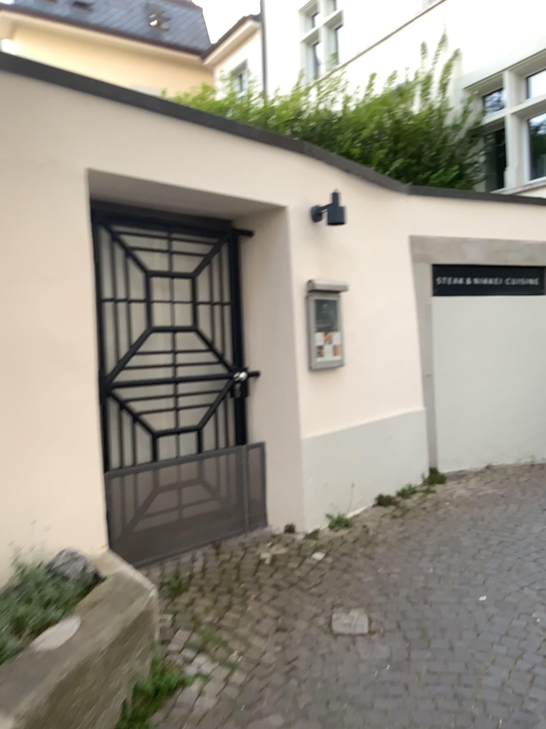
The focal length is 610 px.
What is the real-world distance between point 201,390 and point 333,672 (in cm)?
197

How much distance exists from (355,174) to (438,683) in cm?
356

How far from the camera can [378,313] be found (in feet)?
15.8

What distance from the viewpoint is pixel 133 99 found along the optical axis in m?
3.10

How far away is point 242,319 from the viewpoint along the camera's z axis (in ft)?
13.8

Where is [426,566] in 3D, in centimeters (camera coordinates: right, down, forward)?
(86, 115, 344)

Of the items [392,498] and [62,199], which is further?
[392,498]

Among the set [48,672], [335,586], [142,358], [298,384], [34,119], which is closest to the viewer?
[48,672]

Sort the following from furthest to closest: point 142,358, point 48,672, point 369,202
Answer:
point 369,202 > point 142,358 > point 48,672

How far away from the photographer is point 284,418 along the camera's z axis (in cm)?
400

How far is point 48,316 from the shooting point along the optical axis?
8.89ft

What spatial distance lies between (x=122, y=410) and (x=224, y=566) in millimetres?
1061

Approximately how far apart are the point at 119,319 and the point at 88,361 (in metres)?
0.67

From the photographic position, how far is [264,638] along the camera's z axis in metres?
2.74

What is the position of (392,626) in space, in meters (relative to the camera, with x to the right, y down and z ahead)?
(0.55, 1.22, 2.83)

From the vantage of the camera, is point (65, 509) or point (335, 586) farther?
point (335, 586)

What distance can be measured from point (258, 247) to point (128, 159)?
1213 mm

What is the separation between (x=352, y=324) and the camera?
14.9 feet

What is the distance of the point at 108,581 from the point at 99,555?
1.08 feet

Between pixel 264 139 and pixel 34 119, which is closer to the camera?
pixel 34 119

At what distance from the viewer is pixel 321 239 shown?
424 centimetres

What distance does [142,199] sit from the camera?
11.3 feet

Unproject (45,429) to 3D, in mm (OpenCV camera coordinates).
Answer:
(-1016, 300, 2721)
